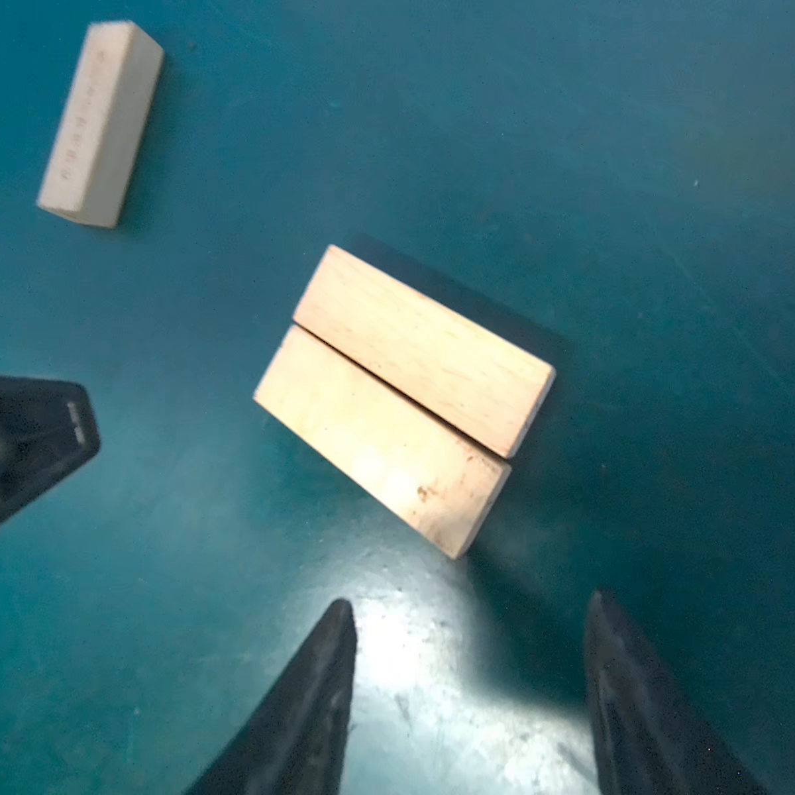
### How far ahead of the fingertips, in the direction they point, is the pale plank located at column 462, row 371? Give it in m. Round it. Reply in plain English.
Close to 0.04 meters.

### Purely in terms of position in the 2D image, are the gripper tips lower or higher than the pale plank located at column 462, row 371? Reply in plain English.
In the 2D image, the gripper tips appear lower than the pale plank located at column 462, row 371.

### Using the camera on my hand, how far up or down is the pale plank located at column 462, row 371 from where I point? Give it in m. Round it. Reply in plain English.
Move 0.03 meters up.

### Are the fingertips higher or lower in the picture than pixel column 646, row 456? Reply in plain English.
The fingertips are lower in the picture.

